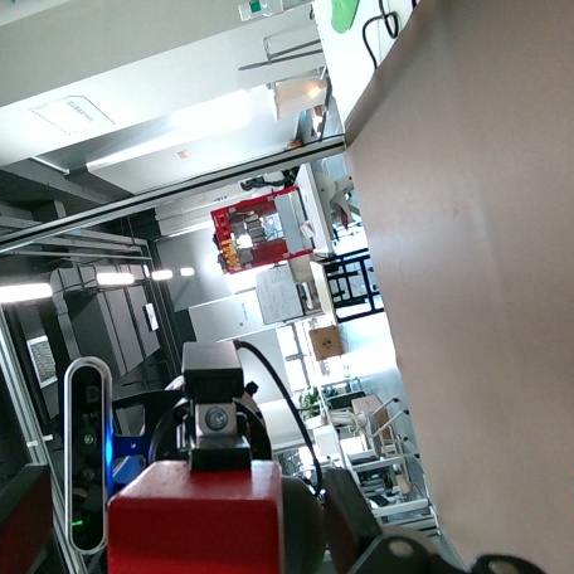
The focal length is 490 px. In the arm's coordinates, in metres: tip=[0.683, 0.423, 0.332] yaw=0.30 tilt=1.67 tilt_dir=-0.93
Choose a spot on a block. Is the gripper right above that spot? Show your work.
Block: at (195, 541)
Where the gripper would land: (194, 481)
Gap right in the picture ≈ -0.002 m
Gap up in the picture ≈ 0.026 m (as if seen from straight overhead; perspective puts the point's pixel below the landing spot)
Picture right, in the arm's axes = (cos(yaw), sin(yaw)) = (cos(0.30), sin(0.30)) = (0.955, 0.296)
Picture up, in the arm's axes = (-sin(yaw), cos(yaw)) = (-0.296, 0.955)
Move = gap right × picture right + gap up × picture up = -0.002 × (0.955, 0.296) + 0.026 × (-0.296, 0.955) = (-0.010, 0.024) m
New position = tip + move = (0.683, 0.423) + (-0.010, 0.024) = (0.673, 0.447) m
Length of the move = √((-0.010)² + 0.024²) = 0.026 m
Lined up (within 0.02 m)? 0.026 ≥ 0.02, so no
